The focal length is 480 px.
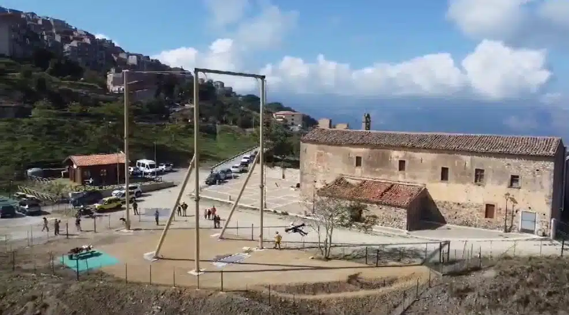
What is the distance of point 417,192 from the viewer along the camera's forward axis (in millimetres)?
34844

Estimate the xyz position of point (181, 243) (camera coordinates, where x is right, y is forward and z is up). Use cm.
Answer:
(-626, 2941, -524)

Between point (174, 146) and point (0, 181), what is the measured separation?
28581 millimetres

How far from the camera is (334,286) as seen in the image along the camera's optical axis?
2252cm

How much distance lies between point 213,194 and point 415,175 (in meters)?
19.1

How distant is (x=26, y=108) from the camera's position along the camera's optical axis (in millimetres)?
75125

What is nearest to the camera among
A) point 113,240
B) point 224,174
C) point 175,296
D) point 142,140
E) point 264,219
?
point 175,296

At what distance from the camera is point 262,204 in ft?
91.3

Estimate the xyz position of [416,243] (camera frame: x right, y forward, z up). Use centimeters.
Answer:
(827, 3017, -538)

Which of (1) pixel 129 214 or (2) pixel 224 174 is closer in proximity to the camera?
(1) pixel 129 214

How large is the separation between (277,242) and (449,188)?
46.7 feet

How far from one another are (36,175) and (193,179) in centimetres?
1599

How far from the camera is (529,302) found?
21.5 m

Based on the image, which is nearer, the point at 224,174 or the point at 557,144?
the point at 557,144

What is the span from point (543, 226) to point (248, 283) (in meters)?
20.9

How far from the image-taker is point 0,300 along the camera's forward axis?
68.9 feet

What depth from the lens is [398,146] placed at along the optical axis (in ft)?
120

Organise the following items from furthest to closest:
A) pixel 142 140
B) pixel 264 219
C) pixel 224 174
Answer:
pixel 142 140 → pixel 224 174 → pixel 264 219

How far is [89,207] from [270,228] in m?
15.5

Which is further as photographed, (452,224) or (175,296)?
(452,224)

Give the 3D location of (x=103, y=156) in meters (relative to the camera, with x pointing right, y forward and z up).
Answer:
(-18.81, 50.06, 0.06)

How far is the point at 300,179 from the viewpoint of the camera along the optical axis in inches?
1657

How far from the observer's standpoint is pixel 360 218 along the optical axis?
101 feet
